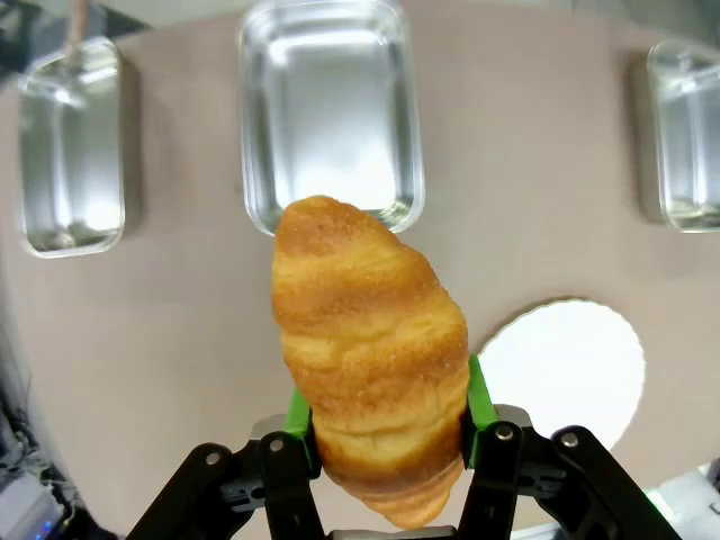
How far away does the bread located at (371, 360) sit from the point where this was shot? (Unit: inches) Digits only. 4.4
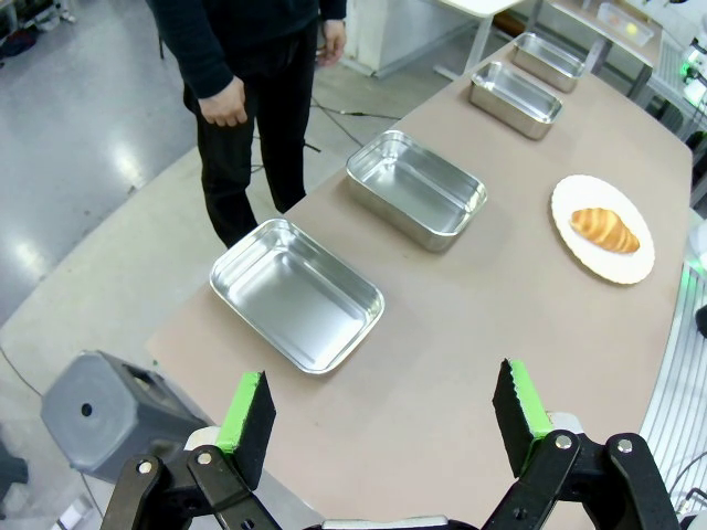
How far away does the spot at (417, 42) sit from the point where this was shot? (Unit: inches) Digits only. 87.3
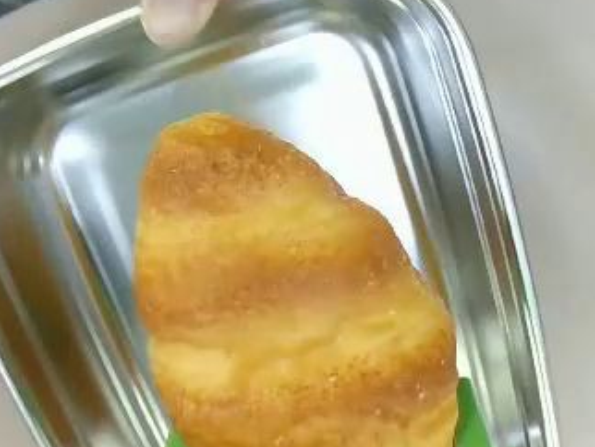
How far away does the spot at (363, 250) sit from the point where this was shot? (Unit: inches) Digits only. 4.5
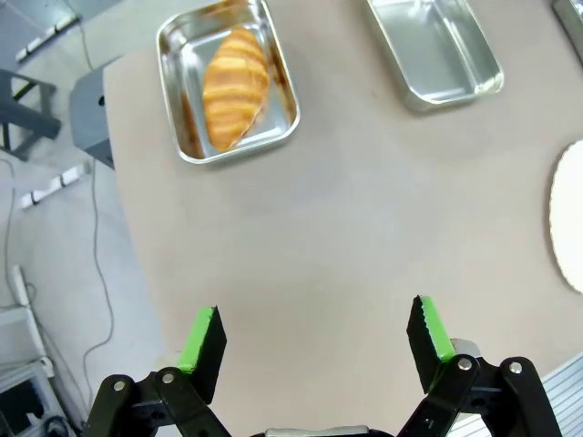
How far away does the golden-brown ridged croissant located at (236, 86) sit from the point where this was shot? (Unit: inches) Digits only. 12.4
